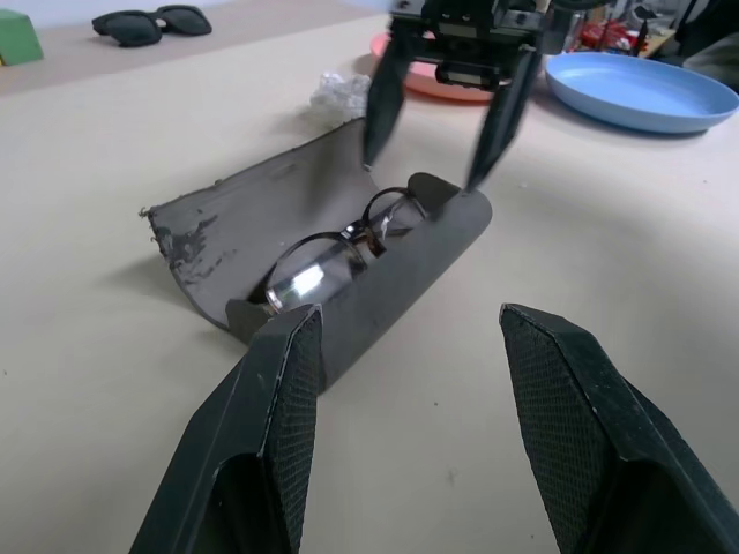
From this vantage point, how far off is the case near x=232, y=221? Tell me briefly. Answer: 220 mm from the camera.
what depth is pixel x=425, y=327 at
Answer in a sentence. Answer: I'd estimate 219 mm.
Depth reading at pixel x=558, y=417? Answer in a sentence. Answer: The camera is 74 mm from pixel x=558, y=417.
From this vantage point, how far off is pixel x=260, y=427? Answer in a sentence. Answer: I'd say 63 mm.
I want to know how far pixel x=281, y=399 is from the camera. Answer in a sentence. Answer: I'd estimate 69 mm.
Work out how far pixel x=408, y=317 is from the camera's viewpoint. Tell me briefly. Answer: Estimated at 223 mm.
